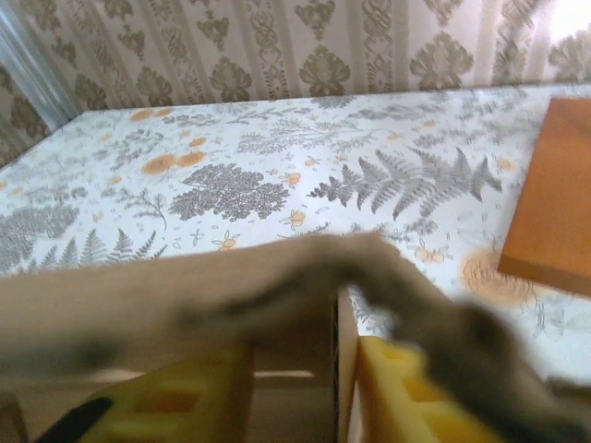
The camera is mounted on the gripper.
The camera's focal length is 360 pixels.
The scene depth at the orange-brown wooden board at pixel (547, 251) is 21.0 cm.
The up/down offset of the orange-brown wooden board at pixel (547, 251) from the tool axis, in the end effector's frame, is 3.3 cm down.
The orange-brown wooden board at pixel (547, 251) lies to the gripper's right.
